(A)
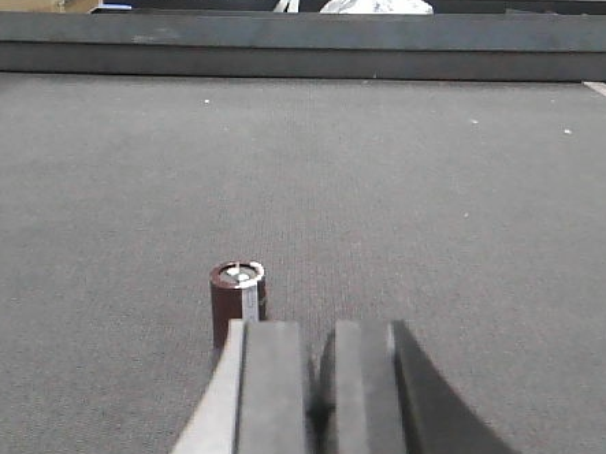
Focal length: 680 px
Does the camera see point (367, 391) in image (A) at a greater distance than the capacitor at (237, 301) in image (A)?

No

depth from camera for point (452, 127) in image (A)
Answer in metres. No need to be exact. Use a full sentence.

Point (452, 127) in image (A) has a depth from the camera of 0.70 metres.

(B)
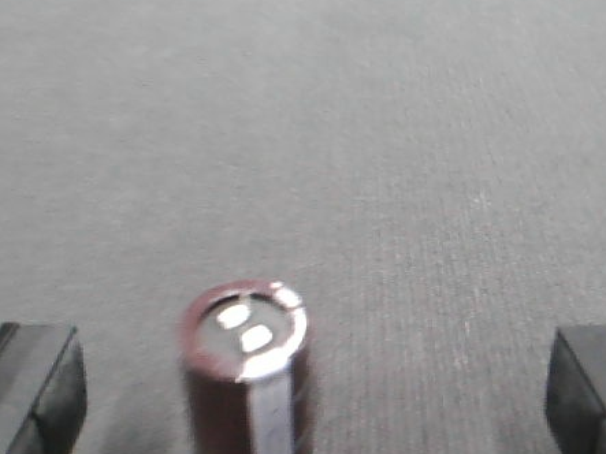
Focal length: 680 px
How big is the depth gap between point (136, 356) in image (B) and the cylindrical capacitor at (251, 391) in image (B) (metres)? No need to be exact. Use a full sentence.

The depth of point (136, 356) in image (B) minus the depth of the cylindrical capacitor at (251, 391) in image (B) comes out to 0.05 metres.

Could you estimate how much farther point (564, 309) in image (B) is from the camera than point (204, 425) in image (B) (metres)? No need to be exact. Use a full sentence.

The difference in camera distance, point (564, 309) in image (B) minus point (204, 425) in image (B), is 0.07 metres.

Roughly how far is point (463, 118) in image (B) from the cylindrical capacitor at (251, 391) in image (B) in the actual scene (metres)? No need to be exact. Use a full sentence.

In the real scene, point (463, 118) in image (B) and the cylindrical capacitor at (251, 391) in image (B) are separated by 0.22 metres, point to point.

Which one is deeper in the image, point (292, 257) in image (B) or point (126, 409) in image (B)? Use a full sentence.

Comparing how far point (126, 409) in image (B) and point (292, 257) in image (B) are from the camera, the farther is point (292, 257) in image (B).

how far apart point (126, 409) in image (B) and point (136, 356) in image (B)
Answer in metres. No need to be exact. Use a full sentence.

From point (126, 409) in image (B) to point (136, 356) in image (B) it is 0.02 metres.

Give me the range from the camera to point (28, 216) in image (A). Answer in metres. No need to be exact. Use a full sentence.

Along the camera's viewing axis, point (28, 216) in image (A) is 0.51 metres out.

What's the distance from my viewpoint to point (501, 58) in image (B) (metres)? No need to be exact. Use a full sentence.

The distance from the camera to point (501, 58) in image (B) is 0.38 metres.

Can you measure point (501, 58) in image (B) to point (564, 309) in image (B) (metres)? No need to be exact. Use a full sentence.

The direct distance between point (501, 58) in image (B) and point (564, 309) in image (B) works out to 0.20 metres.

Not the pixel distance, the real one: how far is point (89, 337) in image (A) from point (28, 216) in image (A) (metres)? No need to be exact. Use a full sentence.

The Euclidean distance from point (89, 337) in image (A) to point (28, 216) in image (A) measures 0.17 metres.

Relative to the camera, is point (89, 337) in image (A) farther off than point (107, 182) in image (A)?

No

